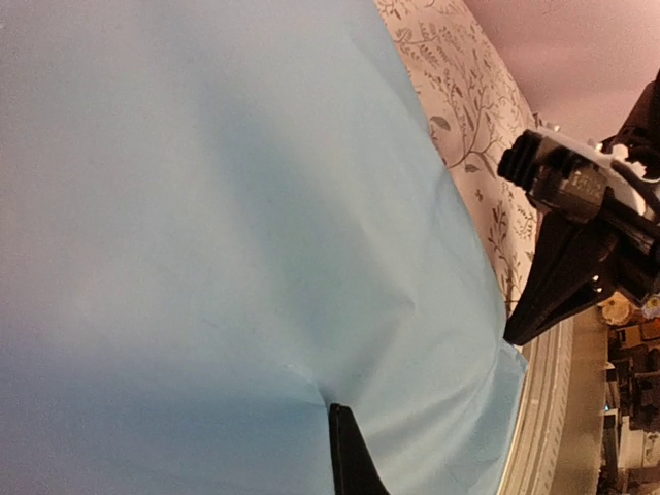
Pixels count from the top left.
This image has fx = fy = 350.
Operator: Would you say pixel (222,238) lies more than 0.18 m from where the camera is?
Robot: Nope
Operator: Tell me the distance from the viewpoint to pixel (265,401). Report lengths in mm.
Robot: 81 mm
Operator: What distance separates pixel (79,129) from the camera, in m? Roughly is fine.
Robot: 0.06 m
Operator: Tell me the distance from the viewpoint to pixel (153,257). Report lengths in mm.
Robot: 72 mm
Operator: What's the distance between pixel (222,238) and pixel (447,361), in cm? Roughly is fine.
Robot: 10 cm
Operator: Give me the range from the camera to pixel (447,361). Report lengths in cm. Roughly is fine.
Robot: 13 cm
